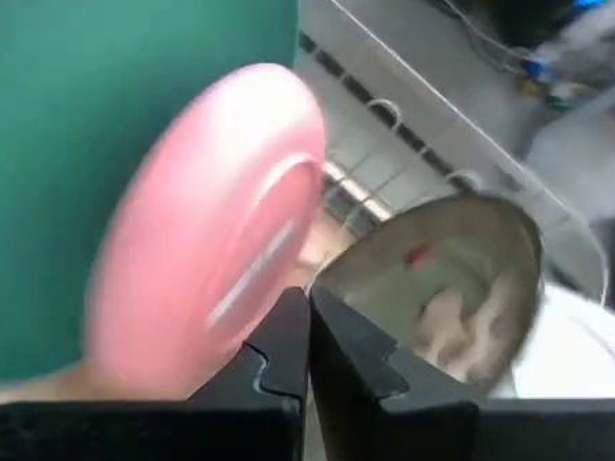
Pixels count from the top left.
Relative to the camera, pixel (592, 135) sits at a depth of 2.29 m.
The depth of pixel (523, 230) is 0.22 m.
Looking through the camera, pixel (52, 341) is about 0.18 m away.
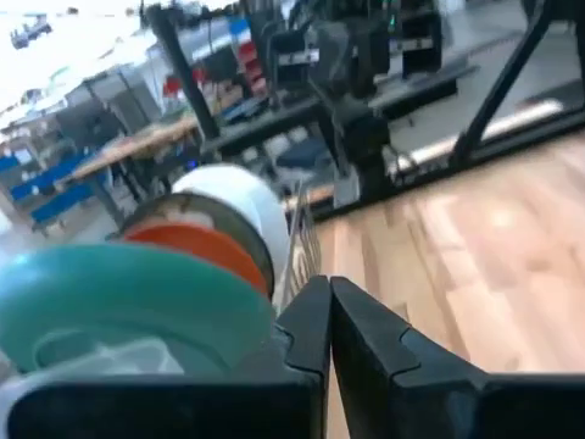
Relative to the camera, pixel (71, 288) sits at a depth of 0.27 m.
The depth of pixel (160, 20) is 1.15 m.
Looking through the camera, pixel (517, 162) is about 0.61 m away.
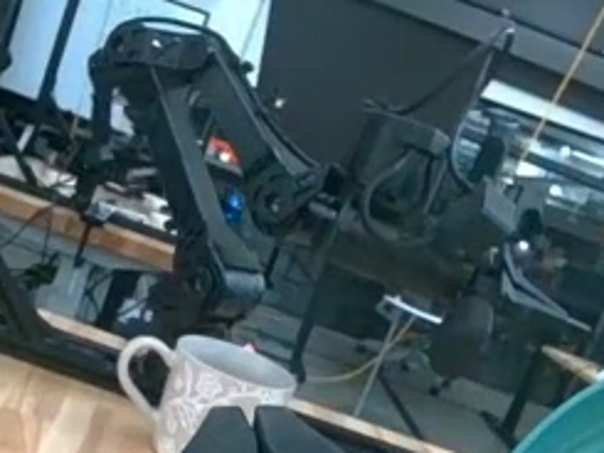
Relative to the camera, pixel (388, 33) sits at a depth of 3.91 m.
The depth of pixel (25, 168) is 2.21 m.
Looking through the camera, pixel (351, 20) is about 3.90 m away.
